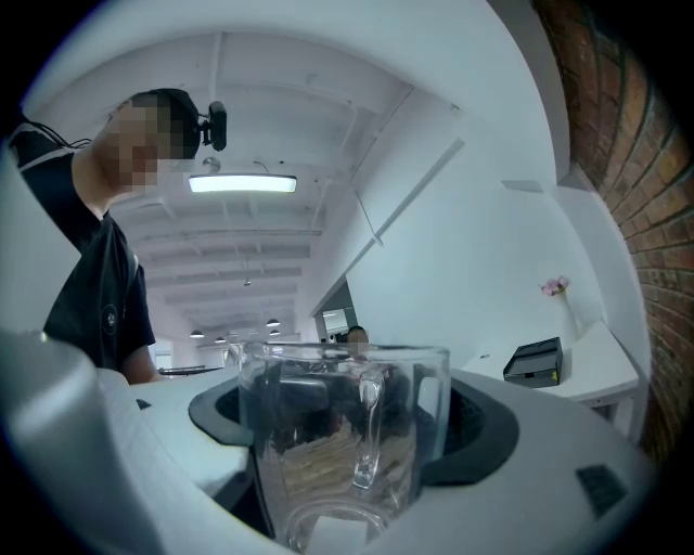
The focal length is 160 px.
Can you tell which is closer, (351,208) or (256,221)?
(351,208)

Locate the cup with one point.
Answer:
(345, 435)

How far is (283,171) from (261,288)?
3980mm

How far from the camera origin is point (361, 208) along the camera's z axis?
6.624ft

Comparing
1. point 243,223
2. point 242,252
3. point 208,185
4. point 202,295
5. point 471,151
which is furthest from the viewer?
point 202,295

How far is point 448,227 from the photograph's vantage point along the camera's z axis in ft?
3.634

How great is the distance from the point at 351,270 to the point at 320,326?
3.056 m

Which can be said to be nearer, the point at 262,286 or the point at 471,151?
the point at 471,151

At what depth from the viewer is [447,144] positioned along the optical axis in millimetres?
914

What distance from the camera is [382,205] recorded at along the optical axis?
1.674 metres

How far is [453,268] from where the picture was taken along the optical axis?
3.617ft

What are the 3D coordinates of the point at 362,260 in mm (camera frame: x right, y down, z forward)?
(211, -261, 2222)

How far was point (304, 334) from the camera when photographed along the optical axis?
5471mm

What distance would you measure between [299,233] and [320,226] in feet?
1.459

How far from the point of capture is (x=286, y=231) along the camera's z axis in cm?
302.2

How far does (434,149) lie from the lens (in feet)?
3.344

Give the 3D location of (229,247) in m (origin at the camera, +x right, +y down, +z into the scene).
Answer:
(-2.792, -0.763, 3.372)

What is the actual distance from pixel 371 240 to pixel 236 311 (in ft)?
17.186
